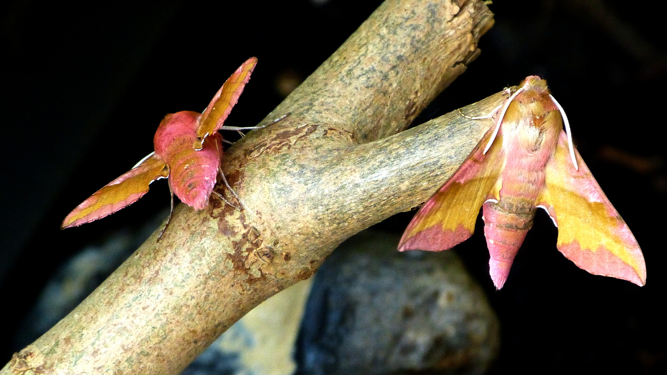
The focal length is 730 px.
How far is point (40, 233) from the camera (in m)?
0.14
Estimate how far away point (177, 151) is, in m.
0.08
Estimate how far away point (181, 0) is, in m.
0.14
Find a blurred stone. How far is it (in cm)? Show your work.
Position in the image: (394, 313)
Edge pixels: (306, 307), (498, 323)
Size in pixels = √((498 − 306)² + (323 − 307)²) = 193 px
Physical size ≈ 3.5 cm
Distance from the camera = focal length × physical size ÷ size in pixels = 730 × 3.5 ÷ 193 = 13.2 cm
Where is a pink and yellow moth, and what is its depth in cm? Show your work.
Position in the image: (525, 187)
Edge pixels: (457, 171), (641, 251)
Size in pixels = √((641 − 457)² + (251 − 171)²) = 201 px
Physical size ≈ 2.2 cm
Distance from the camera = focal length × physical size ÷ size in pixels = 730 × 2.2 ÷ 201 = 8.0 cm
